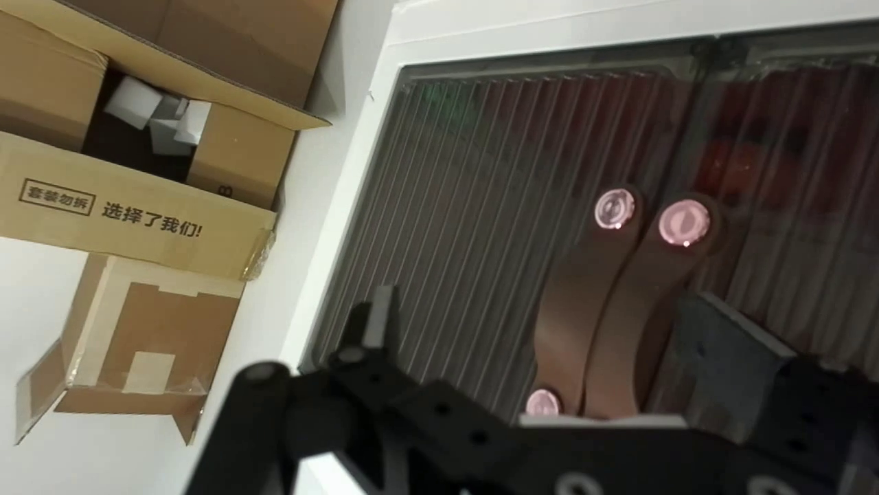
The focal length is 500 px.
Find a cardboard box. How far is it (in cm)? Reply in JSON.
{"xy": [129, 363], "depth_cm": 98.9}
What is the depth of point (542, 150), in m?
0.202
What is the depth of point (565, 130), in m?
0.195
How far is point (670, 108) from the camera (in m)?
0.167
